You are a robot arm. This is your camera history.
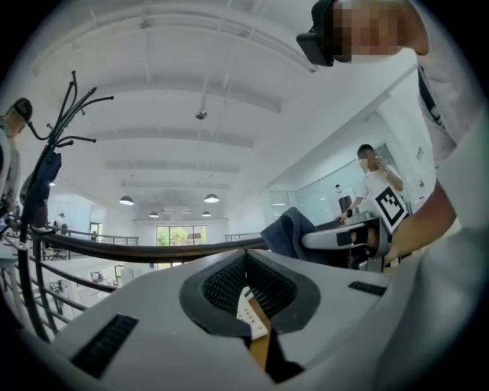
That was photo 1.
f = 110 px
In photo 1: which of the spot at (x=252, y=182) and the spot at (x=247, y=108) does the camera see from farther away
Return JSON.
{"answer": "spot at (x=252, y=182)"}
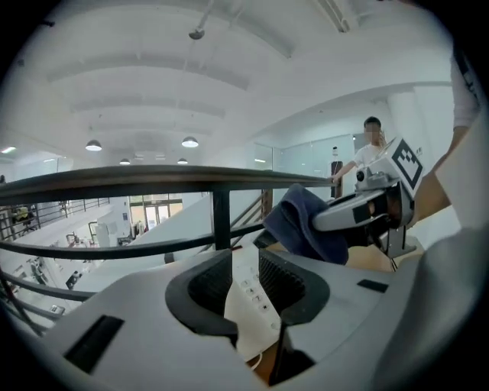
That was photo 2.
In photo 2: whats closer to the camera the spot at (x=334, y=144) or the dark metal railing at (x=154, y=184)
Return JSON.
{"answer": "dark metal railing at (x=154, y=184)"}
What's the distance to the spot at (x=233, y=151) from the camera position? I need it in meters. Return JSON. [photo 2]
{"answer_m": 4.66}
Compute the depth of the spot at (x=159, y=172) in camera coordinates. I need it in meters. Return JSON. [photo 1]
{"answer_m": 4.72}
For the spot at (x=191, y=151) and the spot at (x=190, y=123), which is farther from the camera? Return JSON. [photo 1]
{"answer": "spot at (x=191, y=151)"}
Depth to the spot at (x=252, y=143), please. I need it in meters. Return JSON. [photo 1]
{"answer_m": 4.41}
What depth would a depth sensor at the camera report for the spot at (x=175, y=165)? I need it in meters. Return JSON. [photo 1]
{"answer_m": 4.78}
